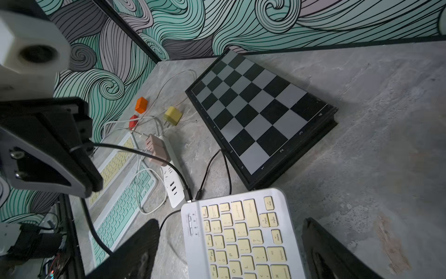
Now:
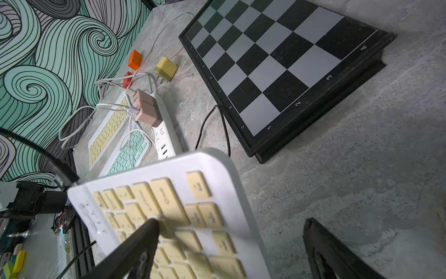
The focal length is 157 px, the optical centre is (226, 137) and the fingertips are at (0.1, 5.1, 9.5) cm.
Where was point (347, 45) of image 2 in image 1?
[310, 112]
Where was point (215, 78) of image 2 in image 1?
[218, 128]
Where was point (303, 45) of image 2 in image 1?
[282, 109]
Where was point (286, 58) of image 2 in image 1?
[271, 117]
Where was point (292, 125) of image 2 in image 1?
[278, 166]
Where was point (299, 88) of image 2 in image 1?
[281, 139]
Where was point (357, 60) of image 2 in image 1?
[317, 122]
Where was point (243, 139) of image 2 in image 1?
[243, 177]
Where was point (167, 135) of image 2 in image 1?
[176, 173]
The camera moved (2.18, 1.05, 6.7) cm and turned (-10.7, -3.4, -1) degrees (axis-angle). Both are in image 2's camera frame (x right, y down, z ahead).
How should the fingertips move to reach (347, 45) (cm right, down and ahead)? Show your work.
In image 1: (310, 112)
Lens distortion: small, but non-square pixels can throw off triangulation
Depth ≈ 16.8 cm
Right of the camera ≈ 13.0 cm
Down from the camera ≈ -9.3 cm
From the fingertips = (right, down, depth) - fingertips = (13.0, -9.3, 16.8) - (0.1, 5.1, 9.5) = (12.9, -14.4, 7.3) cm
Would the fingertips close on that exact spot? no
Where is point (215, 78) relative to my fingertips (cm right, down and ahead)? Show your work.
In image 1: (218, 128)
Lens distortion: small, but non-square pixels can throw off triangulation
Depth ≈ 26.7 cm
Right of the camera ≈ -2.0 cm
Down from the camera ≈ -9.4 cm
From the fingertips = (right, down, depth) - fingertips = (-2.0, -9.4, 26.7) - (0.1, 5.1, 9.5) = (-2.1, -14.5, 17.2) cm
Would the fingertips close on that exact spot? no
